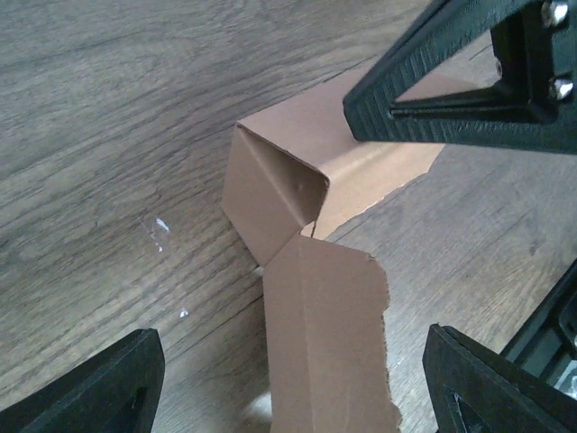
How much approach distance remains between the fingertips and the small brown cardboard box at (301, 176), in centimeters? Close to 9 centimeters.
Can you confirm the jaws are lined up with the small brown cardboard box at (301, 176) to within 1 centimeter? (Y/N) N
